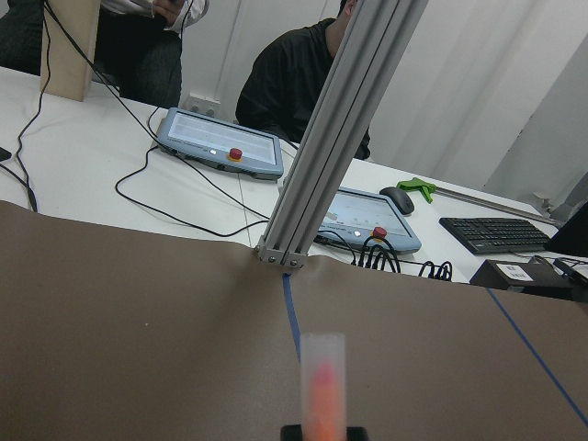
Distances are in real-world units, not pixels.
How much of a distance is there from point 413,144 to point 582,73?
0.995 metres

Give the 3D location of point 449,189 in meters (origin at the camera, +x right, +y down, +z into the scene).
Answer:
(0.523, -0.110, 1.434)

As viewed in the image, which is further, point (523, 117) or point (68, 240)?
point (523, 117)

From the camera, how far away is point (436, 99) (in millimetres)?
2650

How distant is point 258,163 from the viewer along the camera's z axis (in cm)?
102.5

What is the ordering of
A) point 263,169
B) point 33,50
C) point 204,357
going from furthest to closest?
point 33,50 > point 263,169 > point 204,357

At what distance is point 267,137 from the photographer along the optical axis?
117.0cm

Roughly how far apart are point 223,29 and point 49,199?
1.832 meters

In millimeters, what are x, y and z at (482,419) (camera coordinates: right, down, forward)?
(222, 232, 501)

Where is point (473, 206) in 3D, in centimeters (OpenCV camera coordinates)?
(58.7, -5.3, 139.5)

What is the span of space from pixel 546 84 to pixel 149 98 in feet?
6.143

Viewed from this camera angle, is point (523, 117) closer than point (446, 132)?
Yes

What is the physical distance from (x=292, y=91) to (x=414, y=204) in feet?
1.912

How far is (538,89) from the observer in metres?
2.086

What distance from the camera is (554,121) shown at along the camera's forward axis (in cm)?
214.5

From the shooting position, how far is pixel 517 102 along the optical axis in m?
2.181

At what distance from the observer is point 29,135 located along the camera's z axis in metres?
0.835

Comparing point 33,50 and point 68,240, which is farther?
point 33,50

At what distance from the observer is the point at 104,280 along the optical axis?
18.51 inches

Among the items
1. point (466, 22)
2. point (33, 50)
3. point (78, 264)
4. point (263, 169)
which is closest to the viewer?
point (78, 264)

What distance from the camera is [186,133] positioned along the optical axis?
1.017 m

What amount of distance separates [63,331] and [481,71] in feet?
8.327

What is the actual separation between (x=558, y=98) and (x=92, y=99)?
2.084m
